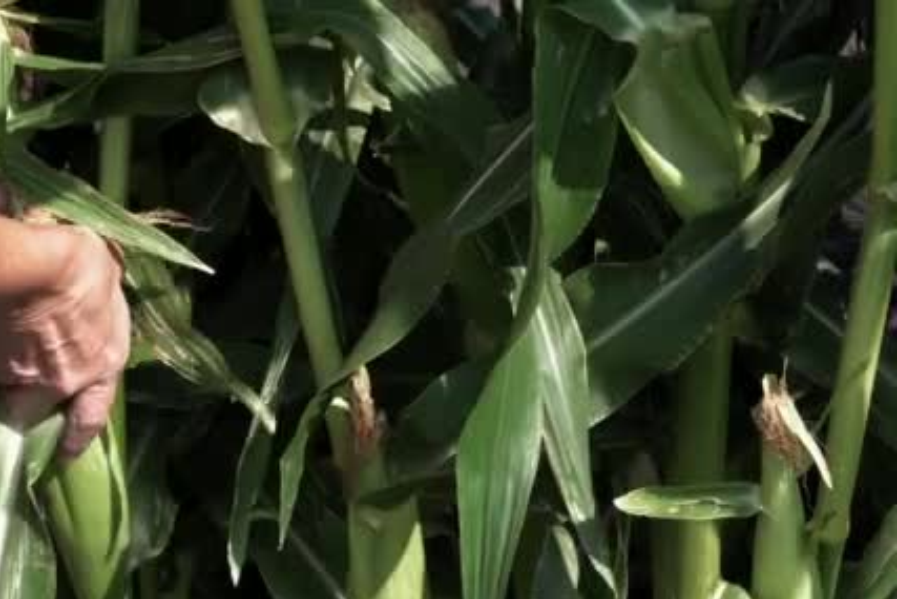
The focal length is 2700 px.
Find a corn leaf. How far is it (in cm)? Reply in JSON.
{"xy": [328, 209], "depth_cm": 175.5}
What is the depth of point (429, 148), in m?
1.717
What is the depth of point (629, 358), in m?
1.699
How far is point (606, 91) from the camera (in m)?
1.611
